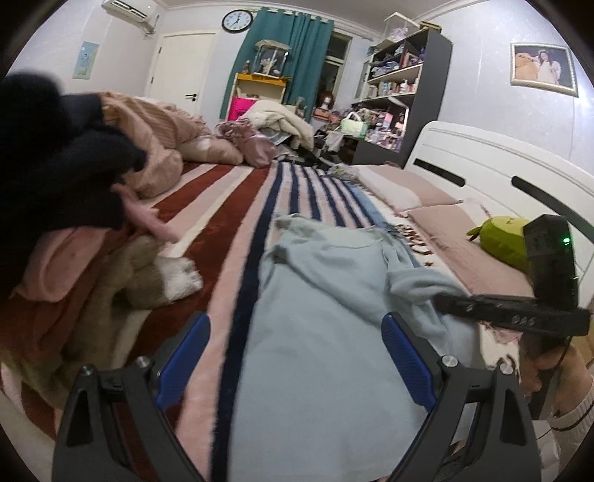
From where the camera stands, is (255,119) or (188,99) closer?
(255,119)

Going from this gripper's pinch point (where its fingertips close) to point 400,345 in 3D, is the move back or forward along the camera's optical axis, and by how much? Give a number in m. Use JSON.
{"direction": "back", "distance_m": 0.043}

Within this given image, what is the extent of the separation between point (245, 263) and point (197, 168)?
64.4 cm

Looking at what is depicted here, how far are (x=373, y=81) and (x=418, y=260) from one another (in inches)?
97.90

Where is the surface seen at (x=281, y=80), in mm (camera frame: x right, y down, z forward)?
(-169, -2090, 2203)

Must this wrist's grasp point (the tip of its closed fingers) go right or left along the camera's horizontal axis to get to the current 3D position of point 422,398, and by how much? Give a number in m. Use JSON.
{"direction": "right", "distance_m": 0.046}

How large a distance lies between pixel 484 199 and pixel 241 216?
110.4 centimetres

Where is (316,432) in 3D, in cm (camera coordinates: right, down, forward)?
(2.0, 17.4, 16.5)

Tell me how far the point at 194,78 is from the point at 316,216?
10.111 ft

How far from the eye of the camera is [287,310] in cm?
29.8

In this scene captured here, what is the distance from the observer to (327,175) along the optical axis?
1.292m

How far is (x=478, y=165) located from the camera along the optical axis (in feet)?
2.780

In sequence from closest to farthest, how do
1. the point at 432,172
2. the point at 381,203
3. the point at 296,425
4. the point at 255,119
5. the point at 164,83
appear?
the point at 296,425 < the point at 381,203 < the point at 432,172 < the point at 255,119 < the point at 164,83

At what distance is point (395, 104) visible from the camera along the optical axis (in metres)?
1.740

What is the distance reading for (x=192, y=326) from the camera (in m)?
0.093

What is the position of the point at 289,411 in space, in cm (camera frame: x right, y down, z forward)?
(-0.6, 15.6, 18.1)

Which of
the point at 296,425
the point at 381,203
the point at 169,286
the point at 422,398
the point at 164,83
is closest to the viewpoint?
the point at 422,398

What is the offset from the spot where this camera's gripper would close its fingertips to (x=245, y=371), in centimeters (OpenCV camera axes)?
(-5.2, 9.1, 7.9)

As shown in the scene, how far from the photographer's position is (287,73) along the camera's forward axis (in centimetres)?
224.8

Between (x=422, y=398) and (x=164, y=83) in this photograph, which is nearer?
(x=422, y=398)

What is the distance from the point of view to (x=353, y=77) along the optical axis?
240.4cm

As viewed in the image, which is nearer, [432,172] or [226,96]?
[432,172]

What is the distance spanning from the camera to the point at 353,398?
206 millimetres

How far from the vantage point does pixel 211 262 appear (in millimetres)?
356

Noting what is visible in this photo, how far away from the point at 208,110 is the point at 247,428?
332.2 centimetres

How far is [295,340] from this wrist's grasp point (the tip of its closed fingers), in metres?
0.150

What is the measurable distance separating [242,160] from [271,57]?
7.280 ft
